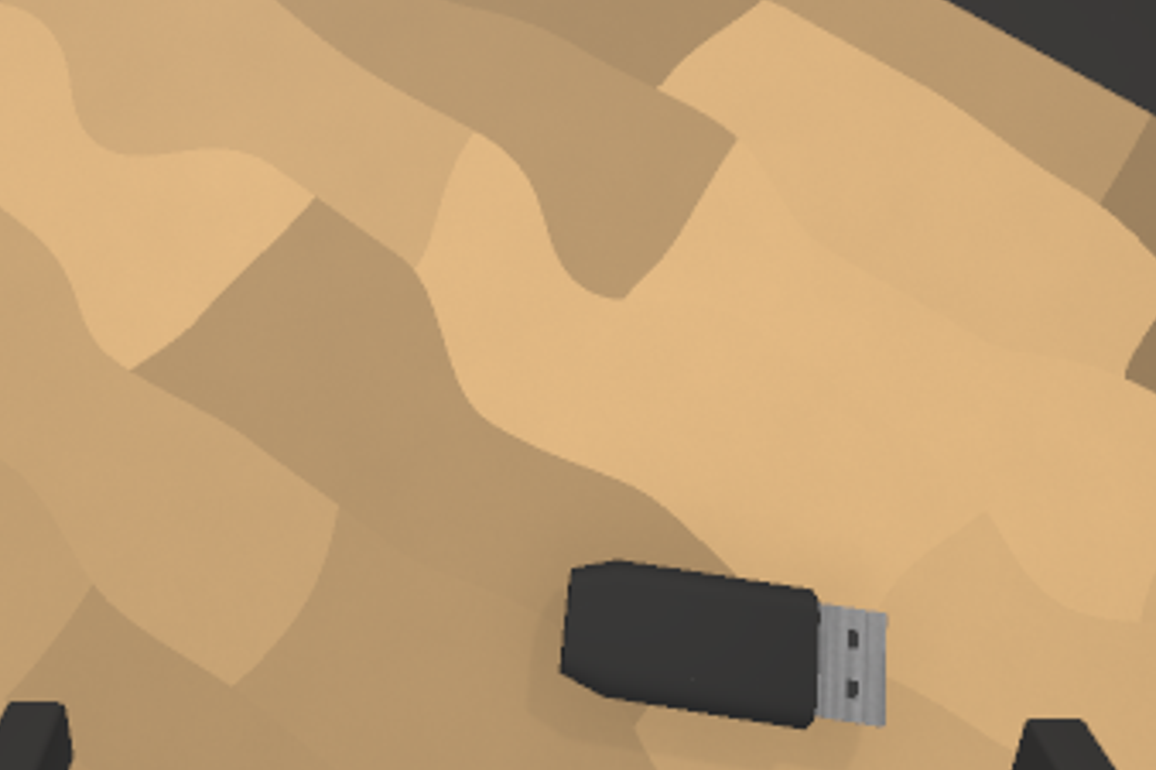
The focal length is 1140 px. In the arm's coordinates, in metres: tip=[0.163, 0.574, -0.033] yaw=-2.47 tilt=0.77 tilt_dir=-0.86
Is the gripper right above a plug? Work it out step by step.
Plug: at (723, 645)
Where the gripper would land if it went straight down: (526, 721)
Gap right in the image ≈ 0.025 m
Gap up in the image ≈ 0.009 m
Image right, in the arm's axes = (cos(yaw), sin(yaw)) = (cos(-2.47), sin(-2.47)) = (-0.783, -0.622)
Image up, in the arm's axes = (-sin(yaw), cos(yaw)) = (0.622, -0.783)
Move = gap right · image right + gap up · image up = 0.025 · (-0.783, -0.622) + 0.009 · (0.622, -0.783) = (-0.014, -0.023) m
Goal = tip + move = (0.163, 0.574) + (-0.014, -0.023) = (0.149, 0.551) m
Distance to move = √((-0.014)² + (-0.023)²) = 0.027 m
Lined up (within 0.02 m)? 0.027 ≥ 0.02, so no
